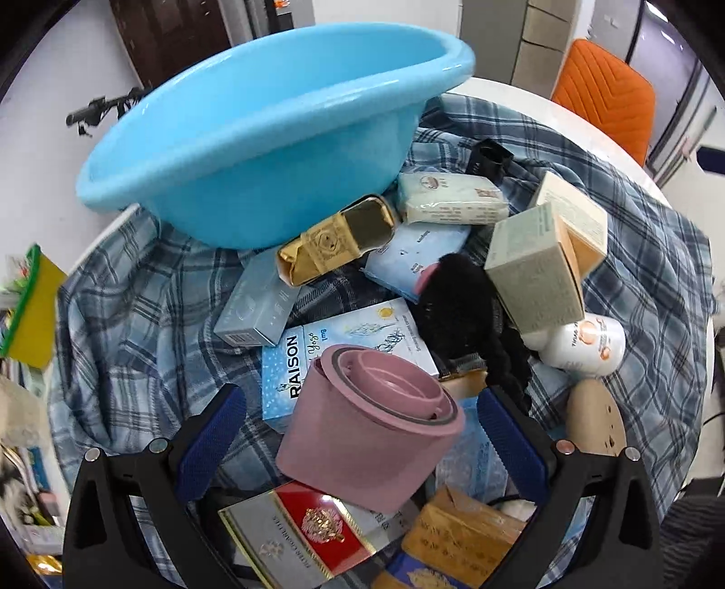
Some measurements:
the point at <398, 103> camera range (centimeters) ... 8.2
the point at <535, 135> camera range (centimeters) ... 20.8
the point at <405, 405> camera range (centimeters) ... 8.6
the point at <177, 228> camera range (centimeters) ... 15.2
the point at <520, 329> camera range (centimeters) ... 14.1
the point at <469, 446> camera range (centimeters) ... 10.8
